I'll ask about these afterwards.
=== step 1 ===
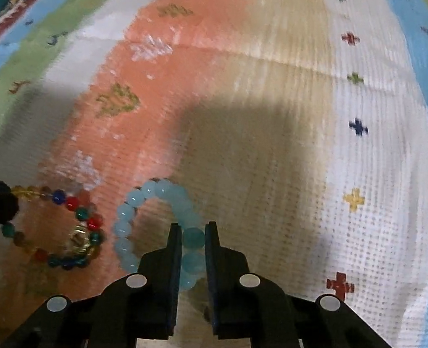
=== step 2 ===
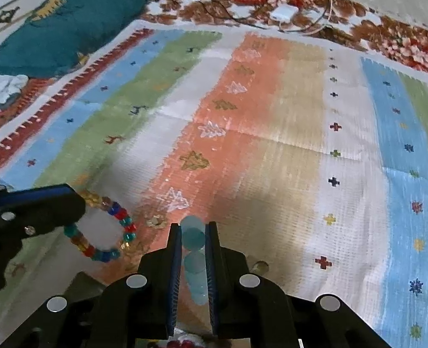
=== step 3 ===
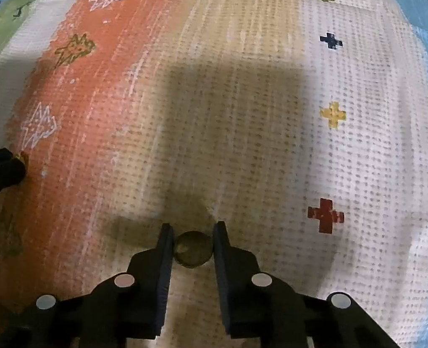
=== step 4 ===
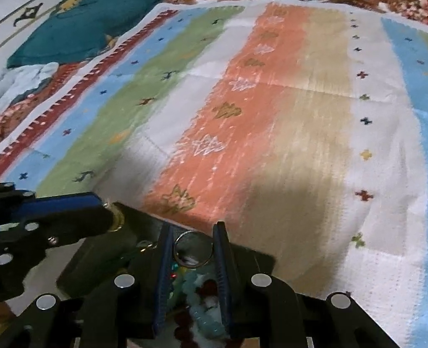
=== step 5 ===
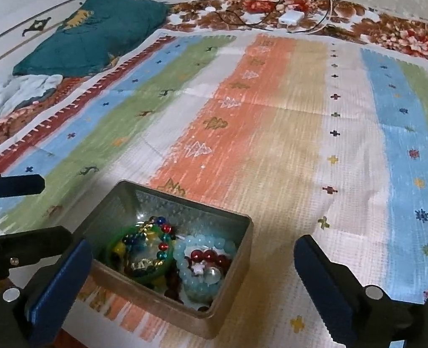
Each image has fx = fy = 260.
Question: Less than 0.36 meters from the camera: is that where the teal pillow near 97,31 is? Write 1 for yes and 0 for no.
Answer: 0

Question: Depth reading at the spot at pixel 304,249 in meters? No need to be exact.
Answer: 0.10 meters

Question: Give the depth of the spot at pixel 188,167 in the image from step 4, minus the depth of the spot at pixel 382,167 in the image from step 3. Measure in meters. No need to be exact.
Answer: 0.18 meters

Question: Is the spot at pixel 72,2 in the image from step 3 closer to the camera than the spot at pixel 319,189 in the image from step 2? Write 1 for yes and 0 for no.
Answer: 1

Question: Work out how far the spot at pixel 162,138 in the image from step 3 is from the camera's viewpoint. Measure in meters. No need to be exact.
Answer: 0.14 meters

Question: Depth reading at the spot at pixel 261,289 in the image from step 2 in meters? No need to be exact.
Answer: 0.08 meters

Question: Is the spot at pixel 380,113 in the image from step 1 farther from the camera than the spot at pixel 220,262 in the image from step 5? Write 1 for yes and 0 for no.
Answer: 0

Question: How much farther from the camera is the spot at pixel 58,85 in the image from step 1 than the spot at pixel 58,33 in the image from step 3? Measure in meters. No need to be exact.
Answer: 0.03 meters

